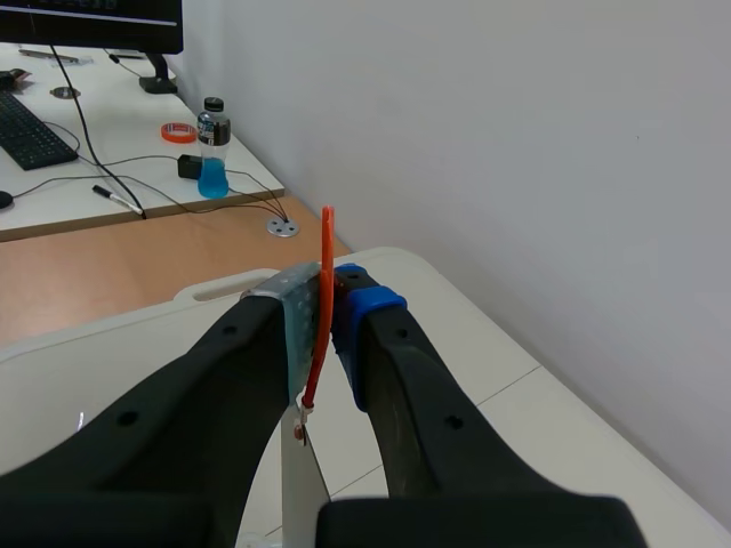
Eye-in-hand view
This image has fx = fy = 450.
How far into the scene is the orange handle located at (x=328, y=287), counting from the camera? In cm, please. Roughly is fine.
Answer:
About 12 cm
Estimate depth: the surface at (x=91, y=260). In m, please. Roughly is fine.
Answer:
About 0.81 m
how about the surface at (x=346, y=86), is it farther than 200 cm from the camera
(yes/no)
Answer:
No
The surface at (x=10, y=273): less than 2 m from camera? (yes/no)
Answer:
Yes
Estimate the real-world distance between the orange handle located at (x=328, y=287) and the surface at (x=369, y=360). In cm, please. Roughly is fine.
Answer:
About 3 cm
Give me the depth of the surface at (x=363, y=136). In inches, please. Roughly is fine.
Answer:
About 35 in
